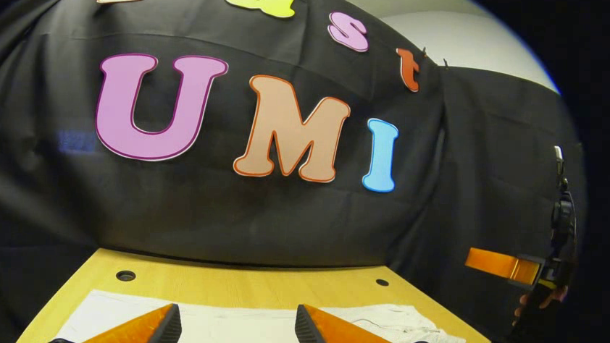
How far does pixel (218,129) sit from the black cloth wall at (213,218)? 10.4 inches
Depth of the black cloth wall at (213,218) from the viewer? 21.9 inches
What's the straight distance from pixel (75,130) over to pixel (58,285)? 22.0 inches
In three-dimensional space, how far apart are pixel (197,74) and pixel (386,318)? 31.8 inches
Is it pixel (206,258) or pixel (386,318) that's farther from the camera? Pixel (206,258)
What's the depth of pixel (197,74) in this frame? 18.8 inches
